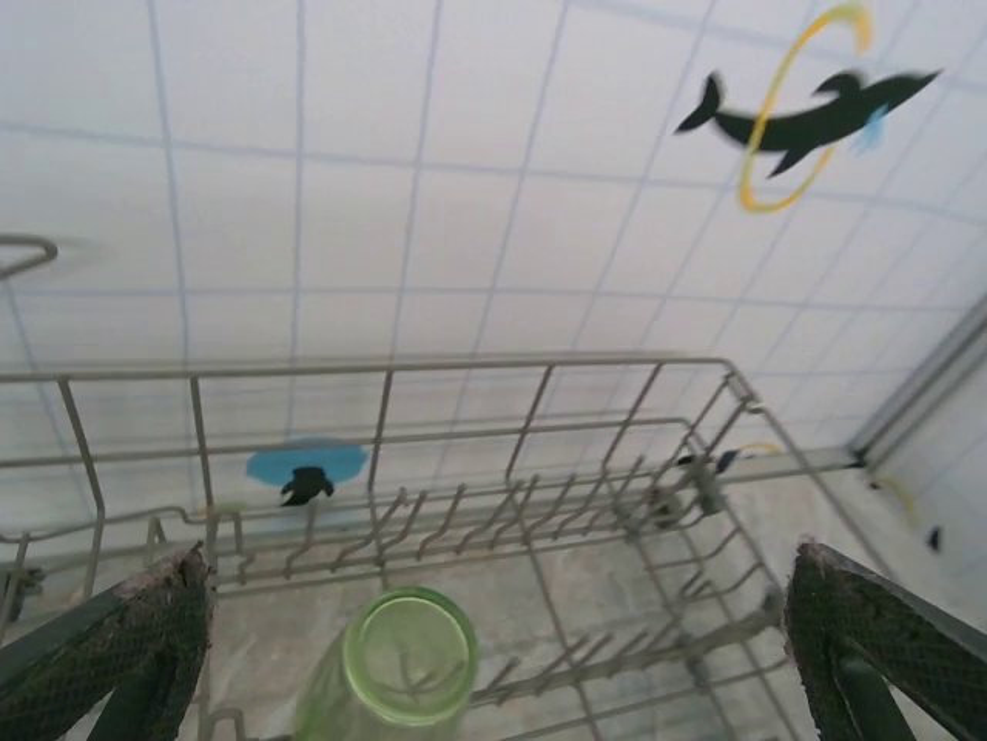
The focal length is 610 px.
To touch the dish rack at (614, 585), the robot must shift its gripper 3.8 inches to the right, 11.7 inches down and 11.0 inches forward.
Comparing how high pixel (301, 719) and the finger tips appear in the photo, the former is lower.
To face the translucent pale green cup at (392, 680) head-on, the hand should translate 1.8 inches to the left and 6.6 inches down.
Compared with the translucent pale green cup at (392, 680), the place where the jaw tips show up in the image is higher.
